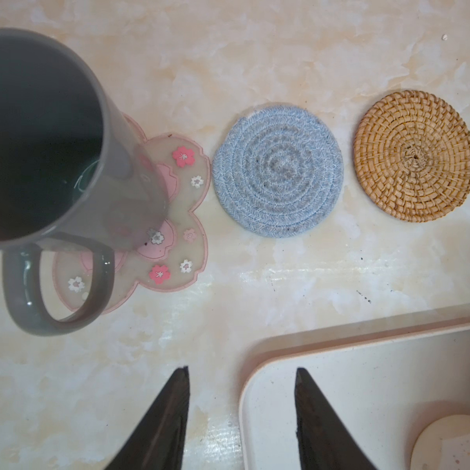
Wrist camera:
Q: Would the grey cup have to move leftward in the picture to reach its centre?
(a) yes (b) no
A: b
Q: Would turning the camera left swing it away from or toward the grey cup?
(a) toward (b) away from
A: a
